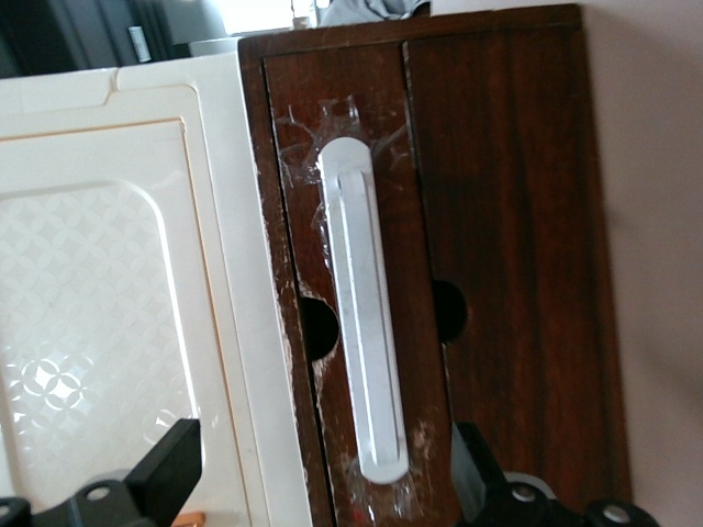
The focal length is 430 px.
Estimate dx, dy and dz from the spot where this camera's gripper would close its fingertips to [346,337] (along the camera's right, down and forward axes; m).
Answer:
(0.007, -0.012, 0.087)

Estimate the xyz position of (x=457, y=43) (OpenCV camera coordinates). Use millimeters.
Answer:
(61, -135, 252)

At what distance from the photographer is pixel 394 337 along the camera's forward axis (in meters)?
0.264

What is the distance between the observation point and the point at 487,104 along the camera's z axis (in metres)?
0.257

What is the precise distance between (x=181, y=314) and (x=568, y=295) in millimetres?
243

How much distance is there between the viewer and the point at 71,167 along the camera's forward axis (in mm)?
252

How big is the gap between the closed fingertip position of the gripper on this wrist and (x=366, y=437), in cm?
11.2

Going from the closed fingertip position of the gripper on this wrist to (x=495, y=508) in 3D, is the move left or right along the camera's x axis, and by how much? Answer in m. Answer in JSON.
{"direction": "right", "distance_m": 0.044}

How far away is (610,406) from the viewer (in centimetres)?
27.7

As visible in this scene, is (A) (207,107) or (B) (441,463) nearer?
(A) (207,107)

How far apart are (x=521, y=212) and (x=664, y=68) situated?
9.7 cm

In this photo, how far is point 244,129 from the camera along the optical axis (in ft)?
0.835

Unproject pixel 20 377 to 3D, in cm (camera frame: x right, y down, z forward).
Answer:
(-20.6, 6.6, 26.1)

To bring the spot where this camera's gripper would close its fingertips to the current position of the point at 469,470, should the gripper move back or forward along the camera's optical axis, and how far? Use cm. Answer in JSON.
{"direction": "back", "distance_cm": 4.0}

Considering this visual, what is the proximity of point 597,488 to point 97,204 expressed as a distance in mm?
367

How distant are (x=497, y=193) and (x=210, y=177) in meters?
0.175

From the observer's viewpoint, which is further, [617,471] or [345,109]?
[617,471]

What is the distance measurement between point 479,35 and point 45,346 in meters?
0.325

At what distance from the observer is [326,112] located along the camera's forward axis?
249 millimetres

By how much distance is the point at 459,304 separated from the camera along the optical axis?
267 millimetres

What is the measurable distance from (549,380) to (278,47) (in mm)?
263

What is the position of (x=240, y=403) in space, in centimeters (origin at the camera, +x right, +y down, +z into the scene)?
(-7.3, 8.5, 27.0)

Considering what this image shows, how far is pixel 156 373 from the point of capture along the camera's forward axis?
266mm

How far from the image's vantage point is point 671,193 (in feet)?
0.702
